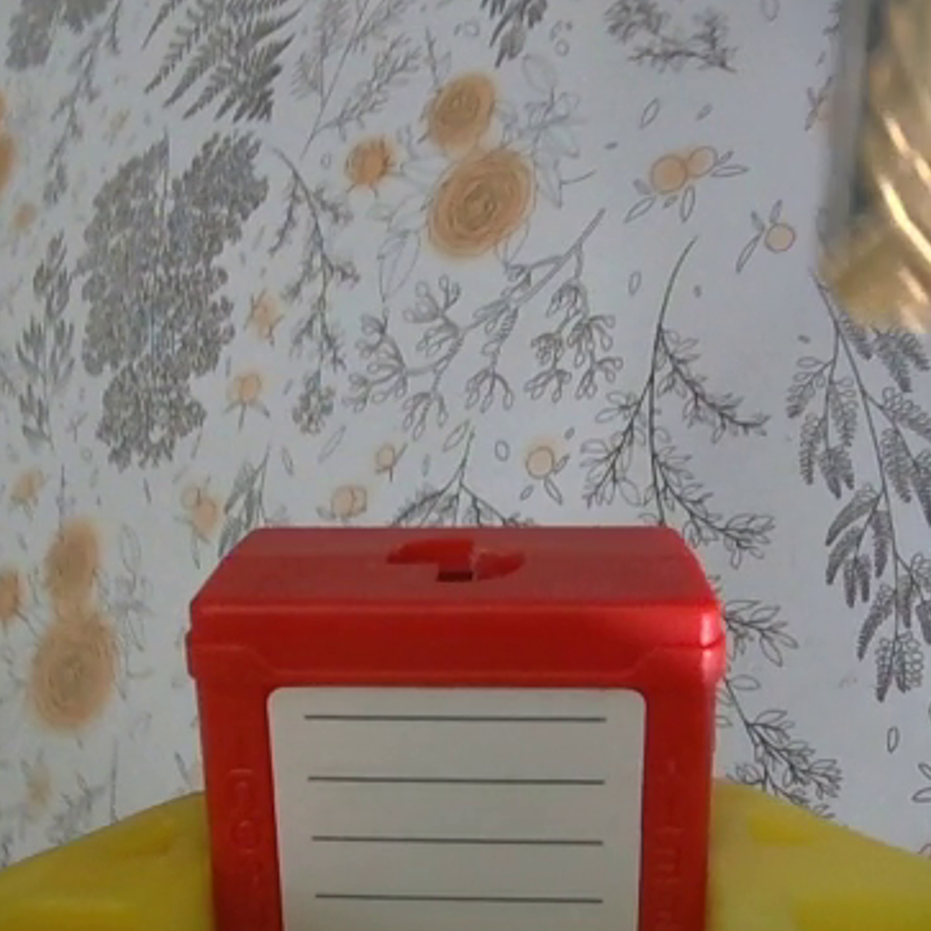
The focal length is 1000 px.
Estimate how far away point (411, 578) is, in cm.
7.5
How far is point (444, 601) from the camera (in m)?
0.071
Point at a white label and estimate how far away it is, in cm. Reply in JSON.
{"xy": [457, 824], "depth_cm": 7.2}
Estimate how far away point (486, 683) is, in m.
0.070
